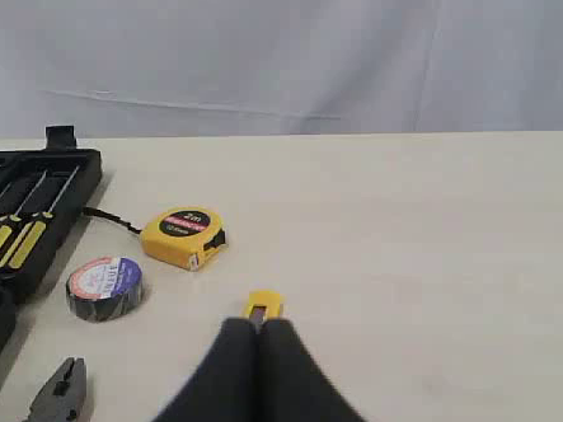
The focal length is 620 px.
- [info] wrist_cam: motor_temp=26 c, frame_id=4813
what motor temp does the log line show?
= 26 c
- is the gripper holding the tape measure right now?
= no, the tape measure is sitting on the table away from the gripper.
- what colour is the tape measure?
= it's yellow with some black on it.
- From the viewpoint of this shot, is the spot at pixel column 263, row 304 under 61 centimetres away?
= Yes
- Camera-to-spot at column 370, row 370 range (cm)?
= 38.3
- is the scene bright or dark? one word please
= bright
